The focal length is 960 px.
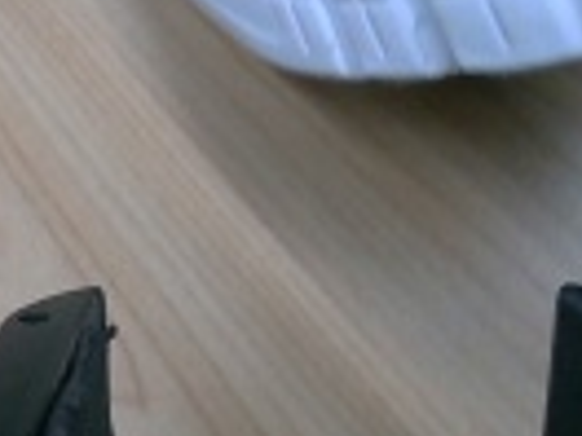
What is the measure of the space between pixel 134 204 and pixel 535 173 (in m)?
0.072

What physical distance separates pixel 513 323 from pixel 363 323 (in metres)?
0.026

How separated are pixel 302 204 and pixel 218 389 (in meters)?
0.036

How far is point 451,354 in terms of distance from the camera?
0.550 ft

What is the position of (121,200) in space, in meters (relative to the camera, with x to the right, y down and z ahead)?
(-0.030, -0.003, 0.171)

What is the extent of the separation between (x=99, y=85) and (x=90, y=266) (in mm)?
33

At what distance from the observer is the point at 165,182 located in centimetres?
17.2

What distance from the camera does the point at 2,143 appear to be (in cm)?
17.2

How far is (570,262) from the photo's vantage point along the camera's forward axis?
0.564 feet

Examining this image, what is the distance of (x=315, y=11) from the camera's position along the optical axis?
0.139m

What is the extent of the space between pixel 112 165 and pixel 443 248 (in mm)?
61

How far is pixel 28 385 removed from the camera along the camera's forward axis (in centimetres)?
8.2

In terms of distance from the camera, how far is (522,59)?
123mm

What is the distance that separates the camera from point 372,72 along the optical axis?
0.135 m

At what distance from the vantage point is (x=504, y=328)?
0.554 feet

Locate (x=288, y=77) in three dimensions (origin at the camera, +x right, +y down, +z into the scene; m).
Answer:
(-0.001, -0.025, 0.177)

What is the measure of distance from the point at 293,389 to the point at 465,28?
70mm

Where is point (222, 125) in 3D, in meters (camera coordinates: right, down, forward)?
(-0.012, -0.016, 0.175)
